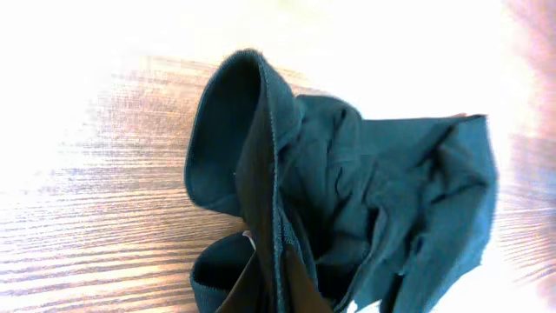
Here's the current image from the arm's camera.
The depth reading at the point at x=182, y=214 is 18.8 centimeters.
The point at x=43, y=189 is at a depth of 14.9 centimeters.
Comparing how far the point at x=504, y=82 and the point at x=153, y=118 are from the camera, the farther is the point at x=504, y=82.
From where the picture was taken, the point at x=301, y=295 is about 6.1 centimeters away.
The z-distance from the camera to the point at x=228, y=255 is 19.4 centimeters.
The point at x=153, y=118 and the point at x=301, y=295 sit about 14.8 centimeters from each other.
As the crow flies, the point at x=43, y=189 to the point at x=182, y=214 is 7.6 centimeters.
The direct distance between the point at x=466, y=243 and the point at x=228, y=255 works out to 23.0 centimeters.
